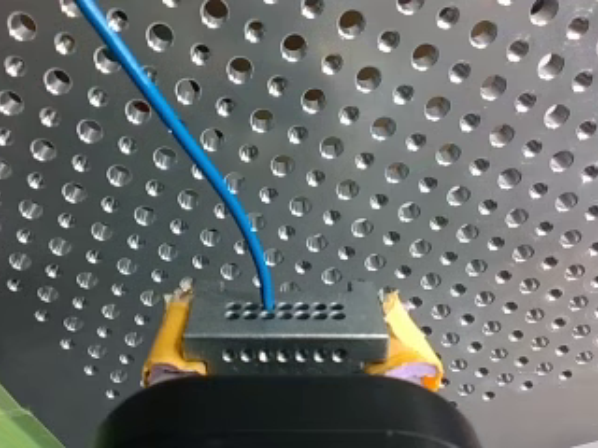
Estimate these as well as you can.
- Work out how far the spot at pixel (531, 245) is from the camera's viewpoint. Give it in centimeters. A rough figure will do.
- 25 centimeters
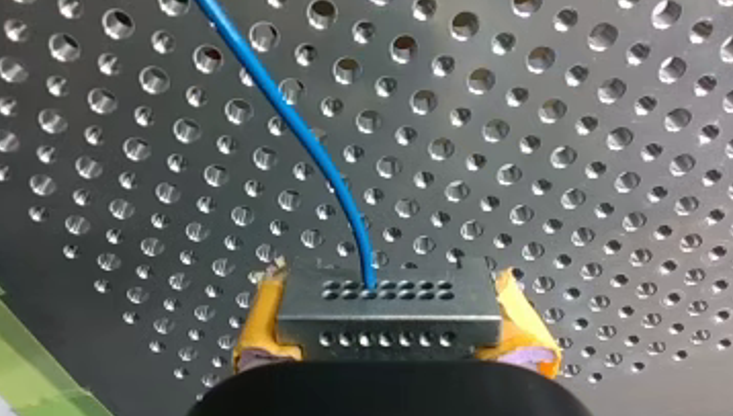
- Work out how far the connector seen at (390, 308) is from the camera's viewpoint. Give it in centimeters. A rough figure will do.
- 11 centimeters
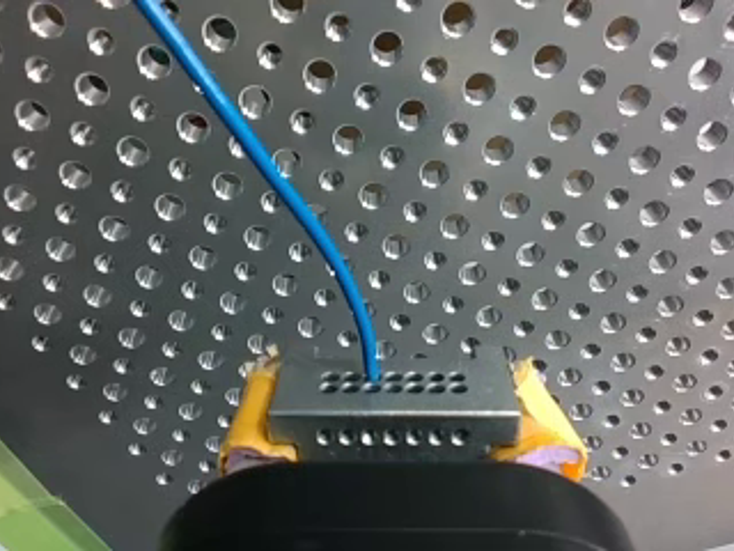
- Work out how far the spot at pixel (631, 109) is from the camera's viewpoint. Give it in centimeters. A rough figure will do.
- 20 centimeters
